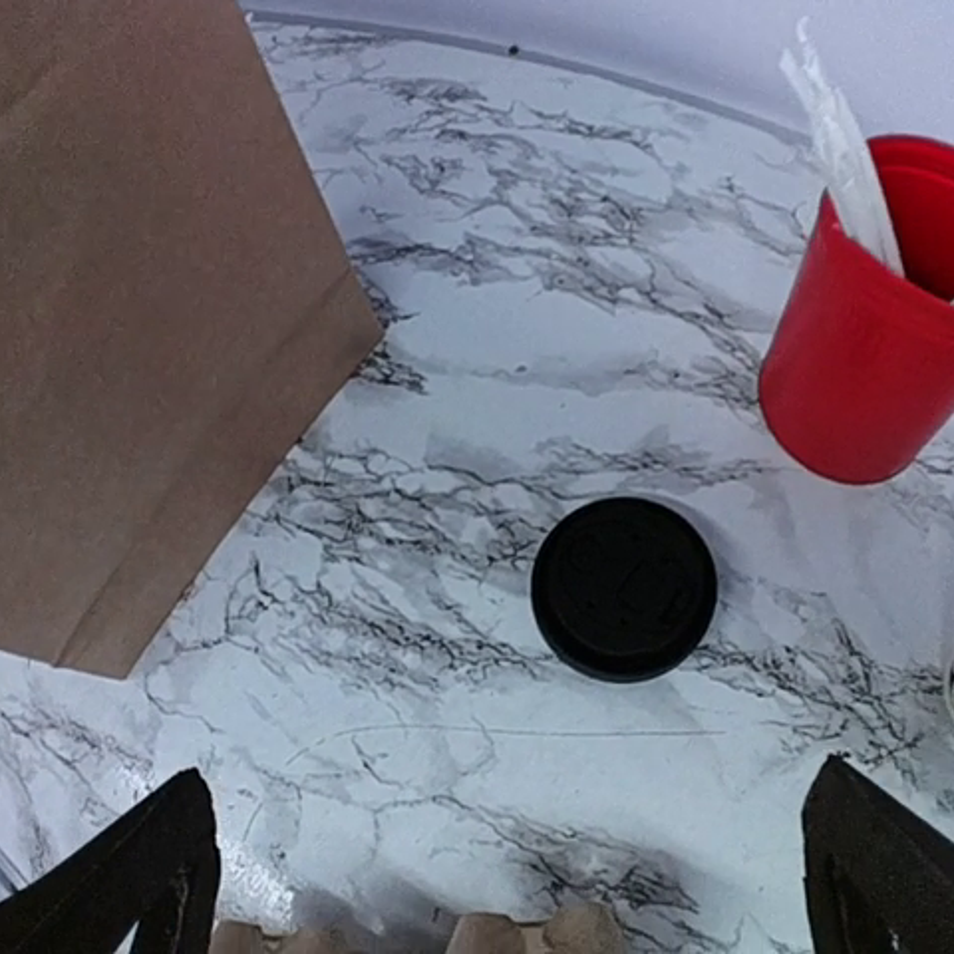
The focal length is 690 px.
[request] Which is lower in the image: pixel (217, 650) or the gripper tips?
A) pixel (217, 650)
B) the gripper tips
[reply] B
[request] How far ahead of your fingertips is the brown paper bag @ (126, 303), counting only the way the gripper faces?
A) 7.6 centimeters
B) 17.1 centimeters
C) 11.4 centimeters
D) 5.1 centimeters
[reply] B
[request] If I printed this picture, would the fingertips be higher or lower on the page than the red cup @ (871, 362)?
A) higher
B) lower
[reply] B
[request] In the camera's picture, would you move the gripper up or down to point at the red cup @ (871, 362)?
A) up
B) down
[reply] A
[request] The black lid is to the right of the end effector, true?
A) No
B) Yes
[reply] B
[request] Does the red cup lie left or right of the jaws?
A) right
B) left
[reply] A
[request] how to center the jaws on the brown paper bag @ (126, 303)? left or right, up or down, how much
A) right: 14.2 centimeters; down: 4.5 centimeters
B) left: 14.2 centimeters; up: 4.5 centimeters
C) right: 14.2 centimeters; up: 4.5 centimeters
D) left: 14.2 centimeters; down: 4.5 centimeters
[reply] B
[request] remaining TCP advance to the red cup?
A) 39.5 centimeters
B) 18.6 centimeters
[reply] B
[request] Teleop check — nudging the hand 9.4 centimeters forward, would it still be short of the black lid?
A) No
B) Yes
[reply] B
